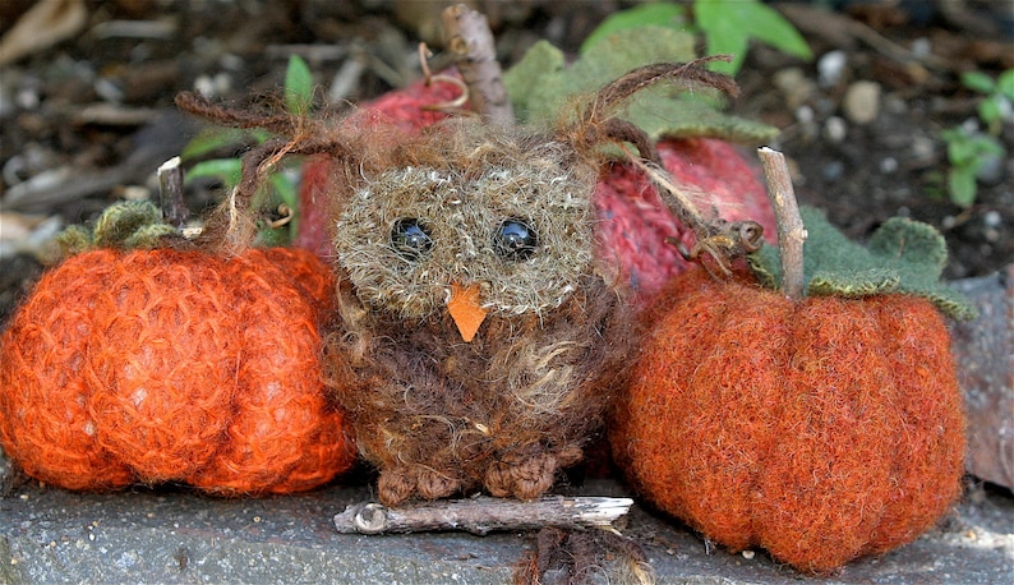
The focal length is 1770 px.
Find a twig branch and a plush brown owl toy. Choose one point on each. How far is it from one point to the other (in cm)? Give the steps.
Twig branch: at (483, 516), depth ≈ 44.2 cm
Plush brown owl toy: at (474, 294), depth ≈ 41.5 cm
Offset across the image ≈ 5.6 cm
Depth offset = 44.2 - 41.5 = 2.7 cm
Total distance = √(offset across the image² + depth offset²) = √(5.6² + 2.7²) = 6.2 cm
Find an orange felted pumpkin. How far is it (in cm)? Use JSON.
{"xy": [801, 404], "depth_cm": 42.3}
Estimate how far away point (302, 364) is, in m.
0.441
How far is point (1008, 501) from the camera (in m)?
0.503
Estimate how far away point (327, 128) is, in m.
0.441
